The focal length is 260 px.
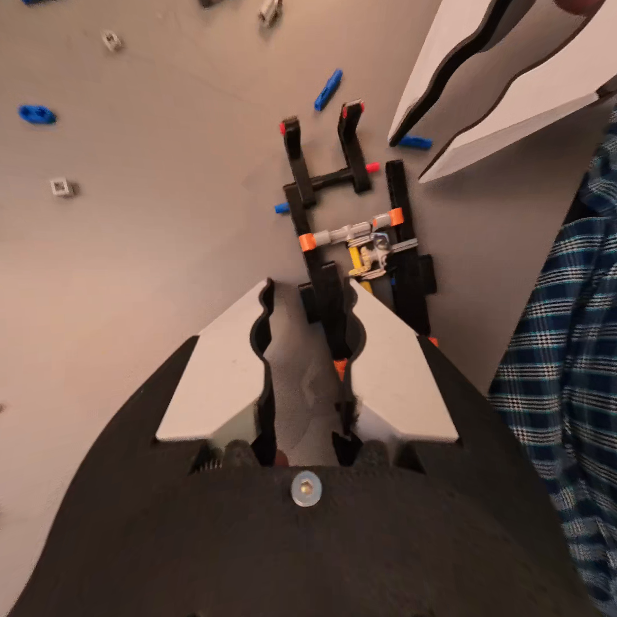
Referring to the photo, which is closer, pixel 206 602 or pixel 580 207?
pixel 206 602

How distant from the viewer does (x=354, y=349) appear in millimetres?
102

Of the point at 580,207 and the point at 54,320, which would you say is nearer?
the point at 54,320

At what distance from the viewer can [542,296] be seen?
171 millimetres

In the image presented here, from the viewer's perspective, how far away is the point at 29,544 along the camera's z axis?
15.1cm

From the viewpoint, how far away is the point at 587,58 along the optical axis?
0.085 metres

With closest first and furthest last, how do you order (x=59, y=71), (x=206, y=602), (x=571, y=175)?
(x=206, y=602) → (x=59, y=71) → (x=571, y=175)

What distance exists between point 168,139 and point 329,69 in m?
0.102

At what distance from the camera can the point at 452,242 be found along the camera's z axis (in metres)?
0.161

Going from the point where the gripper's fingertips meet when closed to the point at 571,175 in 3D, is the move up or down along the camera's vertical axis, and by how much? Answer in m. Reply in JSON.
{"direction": "up", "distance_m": 0.068}

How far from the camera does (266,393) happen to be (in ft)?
0.236

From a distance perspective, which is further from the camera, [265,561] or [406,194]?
[406,194]

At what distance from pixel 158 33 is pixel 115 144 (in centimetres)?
6.6

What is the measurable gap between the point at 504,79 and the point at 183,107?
0.632 feet

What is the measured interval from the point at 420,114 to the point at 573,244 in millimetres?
136

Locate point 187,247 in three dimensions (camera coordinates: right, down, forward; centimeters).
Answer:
(-7.0, -3.5, 15.1)

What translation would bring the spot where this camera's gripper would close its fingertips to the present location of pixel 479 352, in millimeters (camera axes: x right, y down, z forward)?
(109, 44, 13)

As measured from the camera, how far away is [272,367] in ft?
0.514

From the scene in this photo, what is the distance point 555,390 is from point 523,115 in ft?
0.523

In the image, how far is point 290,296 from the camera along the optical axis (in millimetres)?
156

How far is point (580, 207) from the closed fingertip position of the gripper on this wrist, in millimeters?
197

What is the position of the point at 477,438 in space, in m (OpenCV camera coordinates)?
(0.040, 0.031, 0.061)

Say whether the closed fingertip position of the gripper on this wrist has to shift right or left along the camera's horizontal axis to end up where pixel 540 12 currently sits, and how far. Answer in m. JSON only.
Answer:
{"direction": "right", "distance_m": 0.141}

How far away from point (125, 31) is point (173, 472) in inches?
8.66

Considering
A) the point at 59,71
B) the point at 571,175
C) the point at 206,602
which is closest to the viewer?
the point at 206,602

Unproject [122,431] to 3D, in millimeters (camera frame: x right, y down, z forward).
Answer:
(-45, 30, 63)

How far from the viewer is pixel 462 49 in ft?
0.341
